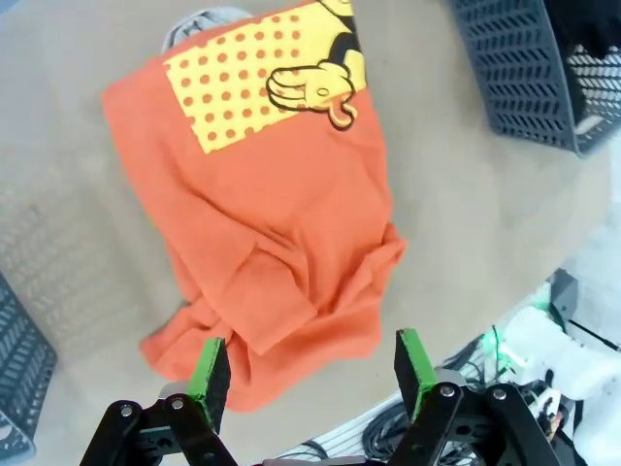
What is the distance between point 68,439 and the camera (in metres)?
0.314

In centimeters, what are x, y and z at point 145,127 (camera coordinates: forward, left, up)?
(21.1, 11.0, 7.2)

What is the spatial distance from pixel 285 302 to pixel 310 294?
0.105ft

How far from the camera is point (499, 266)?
1.422 feet

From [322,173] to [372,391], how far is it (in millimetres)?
310

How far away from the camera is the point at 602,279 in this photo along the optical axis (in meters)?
1.489

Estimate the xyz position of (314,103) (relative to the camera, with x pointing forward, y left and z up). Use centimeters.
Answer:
(23.3, -0.4, 9.1)

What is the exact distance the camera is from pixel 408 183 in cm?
35.2

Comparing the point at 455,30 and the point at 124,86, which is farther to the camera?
the point at 455,30

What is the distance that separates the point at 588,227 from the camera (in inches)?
19.65

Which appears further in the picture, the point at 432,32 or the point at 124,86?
the point at 432,32

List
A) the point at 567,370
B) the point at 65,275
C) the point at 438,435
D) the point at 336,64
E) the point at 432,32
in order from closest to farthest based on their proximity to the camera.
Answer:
the point at 438,435 → the point at 336,64 → the point at 65,275 → the point at 432,32 → the point at 567,370

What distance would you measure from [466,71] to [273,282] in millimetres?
309

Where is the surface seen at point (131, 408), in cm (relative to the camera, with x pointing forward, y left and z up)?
(8.9, 5.5, -5.4)

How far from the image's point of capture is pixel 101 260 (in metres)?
0.279

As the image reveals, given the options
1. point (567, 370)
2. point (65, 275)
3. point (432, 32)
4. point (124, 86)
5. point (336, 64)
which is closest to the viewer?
point (124, 86)

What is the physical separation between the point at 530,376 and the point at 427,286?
51.6 centimetres

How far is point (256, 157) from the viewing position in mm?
236

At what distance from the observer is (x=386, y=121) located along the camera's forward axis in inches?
12.83

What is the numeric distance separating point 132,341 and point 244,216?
18.5cm

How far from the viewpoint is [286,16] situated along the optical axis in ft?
0.664

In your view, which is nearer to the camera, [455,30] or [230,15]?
[230,15]

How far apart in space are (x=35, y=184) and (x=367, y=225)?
0.973 feet
